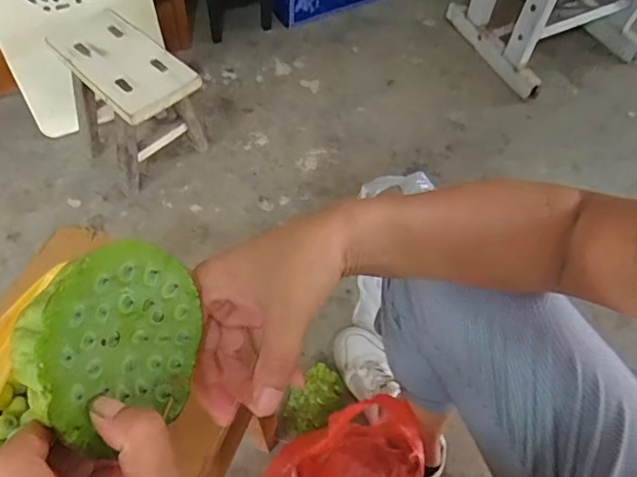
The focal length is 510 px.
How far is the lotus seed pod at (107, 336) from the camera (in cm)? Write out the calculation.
Opposite edges: (110, 242), (109, 458)
Actual size ≈ 10.4 cm
Apparent size = √((110 - 109)² + (458 - 242)²) = 216 px
Distance = focal length × actual size / apparent size = 510 × 10.4 / 216 = 24.6 cm
